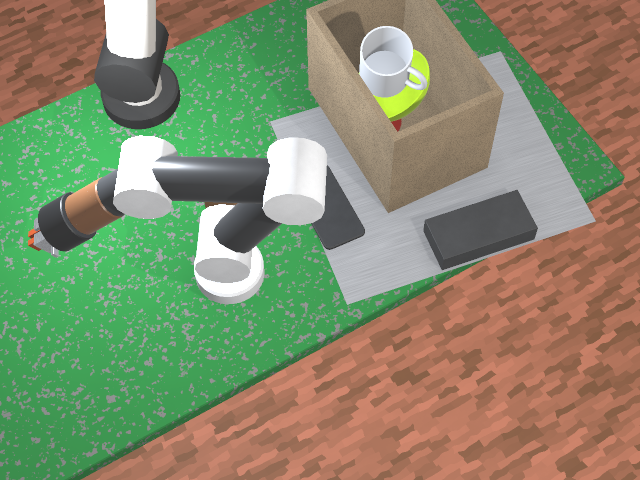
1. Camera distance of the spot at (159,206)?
I'd estimate 1.74m.
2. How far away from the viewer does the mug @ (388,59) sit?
The depth is 1.96m.
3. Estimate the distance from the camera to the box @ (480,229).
The box @ (480,229) sits about 1.93m away.
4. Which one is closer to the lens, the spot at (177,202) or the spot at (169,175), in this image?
The spot at (169,175) is nearer.
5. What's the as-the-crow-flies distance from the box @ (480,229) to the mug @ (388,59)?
Somewhere around 0.33m.
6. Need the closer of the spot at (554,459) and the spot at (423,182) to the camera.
The nearer one is the spot at (423,182).
